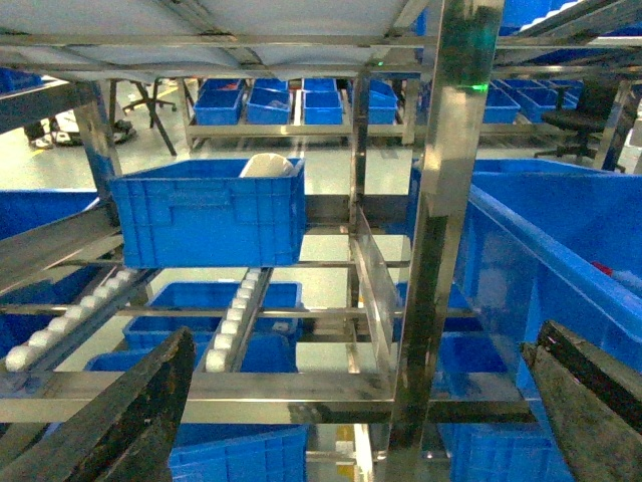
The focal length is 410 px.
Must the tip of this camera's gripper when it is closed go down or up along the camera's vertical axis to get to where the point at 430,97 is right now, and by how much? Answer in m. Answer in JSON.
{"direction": "up", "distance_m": 0.126}

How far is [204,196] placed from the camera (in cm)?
67.9

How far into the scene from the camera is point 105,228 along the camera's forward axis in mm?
1043

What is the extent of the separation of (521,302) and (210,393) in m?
0.33

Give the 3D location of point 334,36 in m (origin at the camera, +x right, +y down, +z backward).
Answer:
(0.004, -0.252, -0.477)

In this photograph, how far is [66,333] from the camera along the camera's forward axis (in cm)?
54.6

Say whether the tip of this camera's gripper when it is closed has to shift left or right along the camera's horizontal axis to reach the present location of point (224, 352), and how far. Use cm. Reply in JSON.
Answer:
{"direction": "left", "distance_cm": 13.9}

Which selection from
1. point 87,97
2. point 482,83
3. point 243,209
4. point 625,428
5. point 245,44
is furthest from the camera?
point 87,97

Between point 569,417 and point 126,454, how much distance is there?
89mm

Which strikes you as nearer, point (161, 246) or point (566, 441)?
point (566, 441)

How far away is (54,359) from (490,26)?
0.58 m

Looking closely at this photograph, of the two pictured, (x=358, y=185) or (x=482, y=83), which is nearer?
(x=482, y=83)

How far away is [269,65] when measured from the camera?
0.73 m

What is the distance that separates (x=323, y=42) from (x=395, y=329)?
0.35 metres

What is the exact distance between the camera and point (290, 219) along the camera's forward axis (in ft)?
2.33

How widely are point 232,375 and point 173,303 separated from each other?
0.85 m

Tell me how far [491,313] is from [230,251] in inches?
17.55

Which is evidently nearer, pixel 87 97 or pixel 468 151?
pixel 468 151

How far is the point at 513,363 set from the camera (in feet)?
1.35

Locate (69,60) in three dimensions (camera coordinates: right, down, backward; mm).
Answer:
(-423, -307, -653)

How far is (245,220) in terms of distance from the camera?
0.70 metres

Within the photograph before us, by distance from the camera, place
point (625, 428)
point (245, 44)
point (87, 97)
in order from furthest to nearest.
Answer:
1. point (87, 97)
2. point (245, 44)
3. point (625, 428)

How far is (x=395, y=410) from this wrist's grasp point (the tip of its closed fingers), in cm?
36.2

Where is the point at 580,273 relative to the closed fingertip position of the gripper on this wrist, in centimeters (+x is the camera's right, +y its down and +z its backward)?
(16.7, -0.6, -18.6)

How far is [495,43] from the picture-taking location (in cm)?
26.2

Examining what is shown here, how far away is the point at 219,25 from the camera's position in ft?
1.41

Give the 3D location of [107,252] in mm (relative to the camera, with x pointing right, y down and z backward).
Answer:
(-553, 6, -1001)
